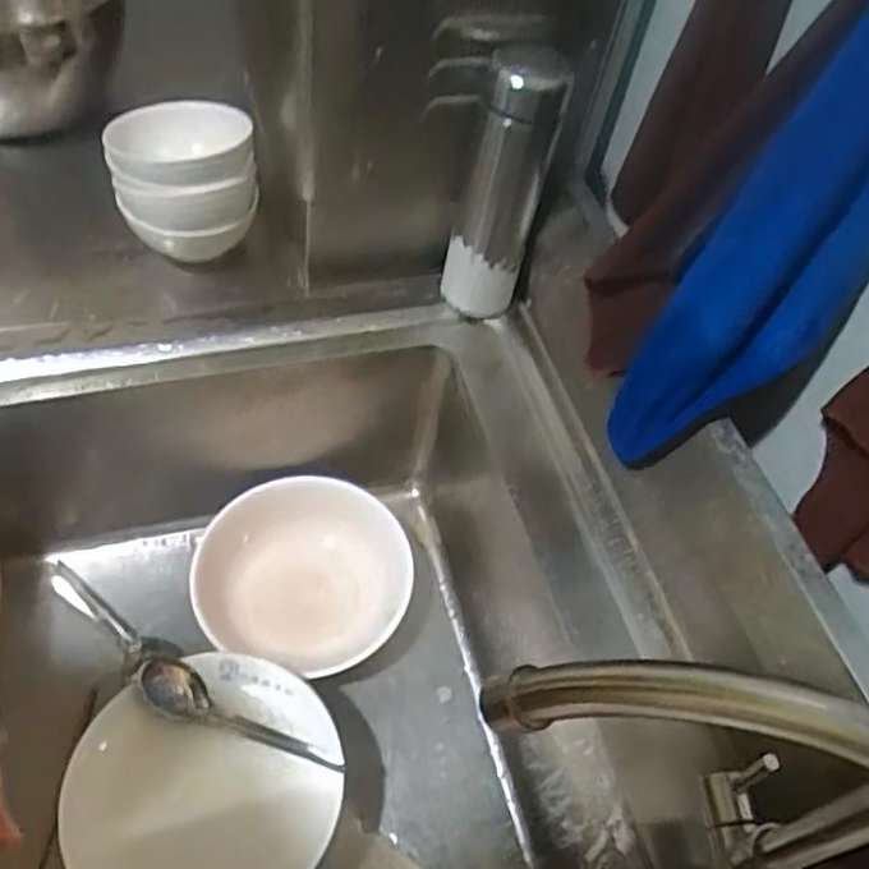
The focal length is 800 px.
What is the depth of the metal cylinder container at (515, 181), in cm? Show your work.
Opposite edges: (537, 46), (477, 318)
Physical size ≈ 22.6 cm
Size in pixels = √((537 − 477)² + (318 − 46)²) = 279 px
Depth = focal length × physical size ÷ size in pixels = 800 × 22.6 ÷ 279 = 64.8 cm
